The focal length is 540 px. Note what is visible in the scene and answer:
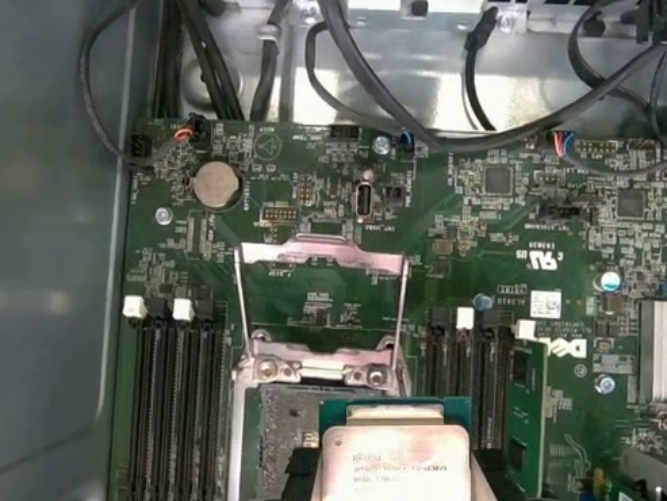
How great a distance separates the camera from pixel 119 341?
238mm

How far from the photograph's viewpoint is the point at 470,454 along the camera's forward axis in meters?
0.151

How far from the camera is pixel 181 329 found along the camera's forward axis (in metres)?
0.233

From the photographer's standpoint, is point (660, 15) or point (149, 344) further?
point (149, 344)

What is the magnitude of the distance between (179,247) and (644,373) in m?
0.206

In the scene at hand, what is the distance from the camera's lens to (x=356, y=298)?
0.763ft

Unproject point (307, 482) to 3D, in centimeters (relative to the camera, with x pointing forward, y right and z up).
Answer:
(13.0, -0.6, -5.7)

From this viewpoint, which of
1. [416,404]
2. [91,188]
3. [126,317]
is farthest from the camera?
[126,317]

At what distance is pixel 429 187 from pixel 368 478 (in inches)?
5.03

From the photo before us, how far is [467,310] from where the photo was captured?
21.0 centimetres

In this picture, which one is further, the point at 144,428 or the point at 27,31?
the point at 144,428

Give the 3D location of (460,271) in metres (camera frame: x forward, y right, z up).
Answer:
(0.230, 0.055, -0.009)

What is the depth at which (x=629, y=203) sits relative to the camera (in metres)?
0.226

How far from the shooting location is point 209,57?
0.836 feet

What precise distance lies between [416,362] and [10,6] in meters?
0.189

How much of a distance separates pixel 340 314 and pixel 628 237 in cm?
13.0

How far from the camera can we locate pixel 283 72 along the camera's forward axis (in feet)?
0.850

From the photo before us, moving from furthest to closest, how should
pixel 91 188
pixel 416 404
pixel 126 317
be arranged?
1. pixel 126 317
2. pixel 91 188
3. pixel 416 404

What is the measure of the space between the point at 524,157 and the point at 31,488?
0.228 meters

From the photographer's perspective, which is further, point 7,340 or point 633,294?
point 633,294

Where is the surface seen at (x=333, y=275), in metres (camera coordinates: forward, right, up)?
(0.234, 0.000, -0.011)

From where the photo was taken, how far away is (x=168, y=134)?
245mm

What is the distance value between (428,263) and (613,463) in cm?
11.6
